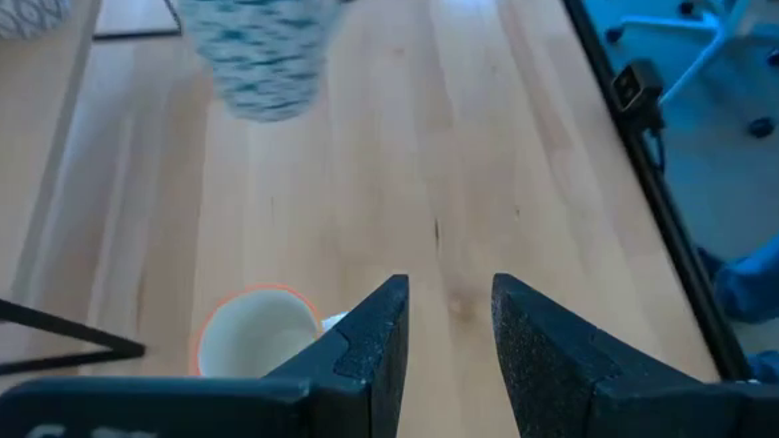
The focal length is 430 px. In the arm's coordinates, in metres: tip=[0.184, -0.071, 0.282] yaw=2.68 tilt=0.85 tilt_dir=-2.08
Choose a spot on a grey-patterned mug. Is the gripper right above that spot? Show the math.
Grey-patterned mug: at (24, 4)
Going straight down, the gripper lands at: (403, 401)
Error right in the image: about -0.295 m
Error up in the image: about 0.259 m
Image right, in the arm's axes = (cos(yaw), sin(yaw)) = (cos(2.68), sin(2.68)) = (-0.895, 0.445)
Image up, in the arm's axes = (-sin(yaw), cos(yaw)) = (-0.445, -0.895)
Move = error right * image right + error up * image up = -0.295 * (-0.895, 0.445) + 0.259 * (-0.445, -0.895) = (0.149, -0.363) m
Goal = tip + move = (0.184, -0.071) + (0.149, -0.363) = (0.333, -0.434) m
Distance to move = sqrt(0.149^2 + (-0.363)^2) = 0.392 m
Lined up (within 0.02 m)? 0.392 >= 0.02, so no
